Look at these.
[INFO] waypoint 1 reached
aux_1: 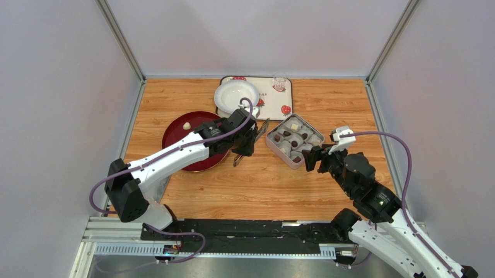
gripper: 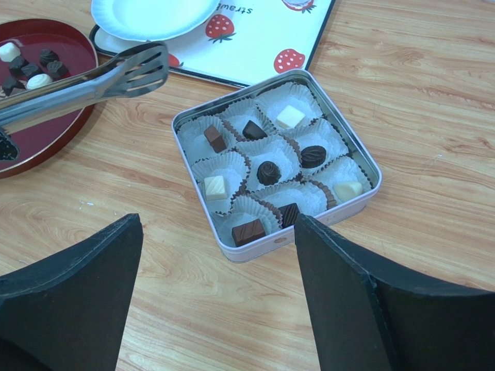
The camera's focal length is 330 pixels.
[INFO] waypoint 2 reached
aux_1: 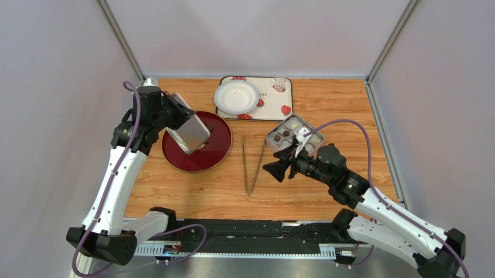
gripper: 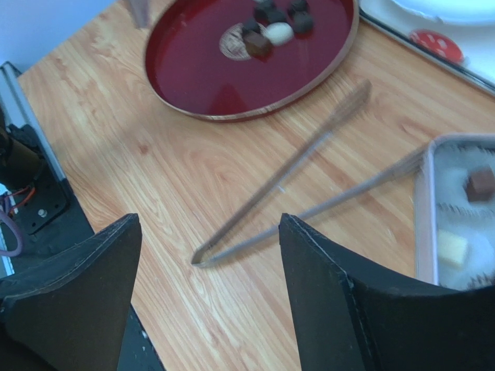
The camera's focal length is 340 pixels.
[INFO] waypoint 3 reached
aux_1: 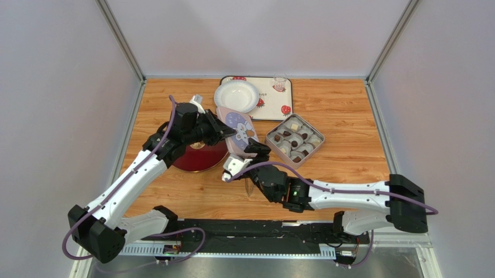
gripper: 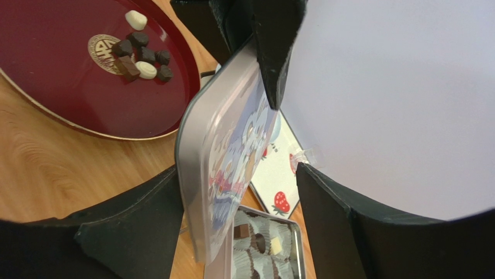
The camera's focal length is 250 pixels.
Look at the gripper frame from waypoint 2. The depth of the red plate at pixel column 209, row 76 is 0.477m.
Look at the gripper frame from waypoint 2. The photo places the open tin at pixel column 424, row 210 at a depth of 0.309m.
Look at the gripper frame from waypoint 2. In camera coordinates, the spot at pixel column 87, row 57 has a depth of 0.570m.
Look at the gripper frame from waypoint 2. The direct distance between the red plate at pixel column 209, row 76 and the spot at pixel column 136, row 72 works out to 0.135m.
